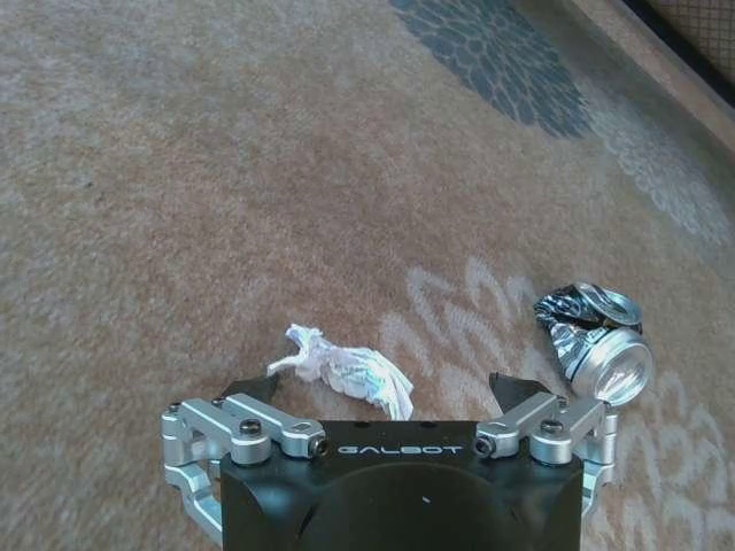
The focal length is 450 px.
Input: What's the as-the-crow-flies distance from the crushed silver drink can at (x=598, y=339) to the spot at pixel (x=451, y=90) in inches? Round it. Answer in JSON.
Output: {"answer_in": 12}
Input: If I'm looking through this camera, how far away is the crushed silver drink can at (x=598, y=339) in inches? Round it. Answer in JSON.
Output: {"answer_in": 12}
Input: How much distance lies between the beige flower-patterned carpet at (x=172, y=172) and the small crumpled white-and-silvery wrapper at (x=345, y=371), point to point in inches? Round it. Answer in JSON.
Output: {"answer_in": 6}
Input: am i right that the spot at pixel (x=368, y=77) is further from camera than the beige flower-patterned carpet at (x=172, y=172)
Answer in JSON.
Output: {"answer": true}
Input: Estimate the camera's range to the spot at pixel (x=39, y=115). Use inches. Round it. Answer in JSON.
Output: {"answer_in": 9}
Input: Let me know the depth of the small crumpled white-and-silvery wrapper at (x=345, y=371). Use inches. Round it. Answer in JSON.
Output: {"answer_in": 9}
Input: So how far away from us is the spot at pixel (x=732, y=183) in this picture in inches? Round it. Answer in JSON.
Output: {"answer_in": 35}
